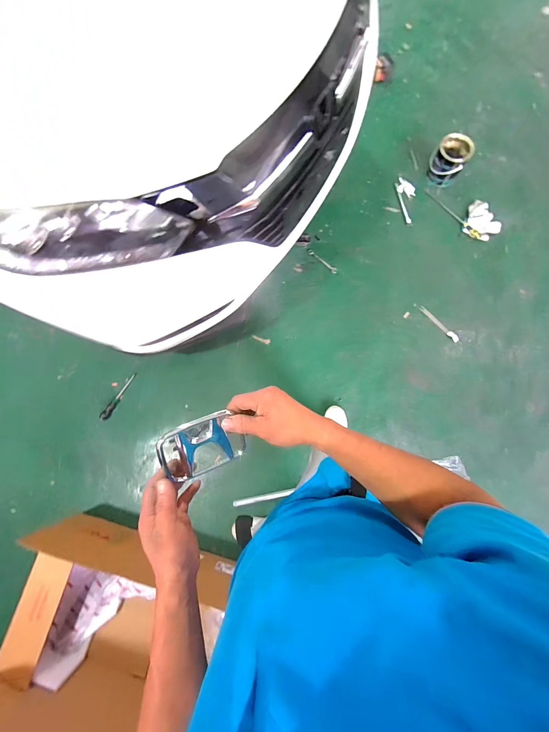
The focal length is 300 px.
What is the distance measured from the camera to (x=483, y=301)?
1.47 meters

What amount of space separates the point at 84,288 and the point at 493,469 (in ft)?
6.05

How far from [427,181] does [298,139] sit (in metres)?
1.14

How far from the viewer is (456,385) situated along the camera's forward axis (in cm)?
141.7

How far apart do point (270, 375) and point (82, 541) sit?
1037 millimetres

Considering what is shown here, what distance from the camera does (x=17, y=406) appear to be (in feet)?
5.02

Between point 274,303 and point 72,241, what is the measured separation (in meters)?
0.93

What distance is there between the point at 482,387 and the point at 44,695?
207.0 cm

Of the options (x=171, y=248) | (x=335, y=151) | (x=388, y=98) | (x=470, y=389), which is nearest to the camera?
(x=171, y=248)

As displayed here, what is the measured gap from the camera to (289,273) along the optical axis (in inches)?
60.23

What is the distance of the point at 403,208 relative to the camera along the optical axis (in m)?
1.55

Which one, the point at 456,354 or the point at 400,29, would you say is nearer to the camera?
the point at 456,354

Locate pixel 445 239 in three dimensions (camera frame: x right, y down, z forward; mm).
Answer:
(901, -671, 1560)

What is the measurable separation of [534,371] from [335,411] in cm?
97.3

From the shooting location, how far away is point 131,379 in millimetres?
1467

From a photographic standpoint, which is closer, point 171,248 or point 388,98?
point 171,248

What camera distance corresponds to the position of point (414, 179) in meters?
1.55

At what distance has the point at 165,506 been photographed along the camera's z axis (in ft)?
1.21

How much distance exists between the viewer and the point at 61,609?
3.920 ft

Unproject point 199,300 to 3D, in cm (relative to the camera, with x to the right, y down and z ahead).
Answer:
(-30.2, -26.5, 118.9)

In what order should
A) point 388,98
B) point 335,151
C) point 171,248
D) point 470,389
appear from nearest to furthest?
point 171,248 → point 335,151 → point 470,389 → point 388,98

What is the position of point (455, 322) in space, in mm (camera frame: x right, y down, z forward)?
(950, -228, 1552)
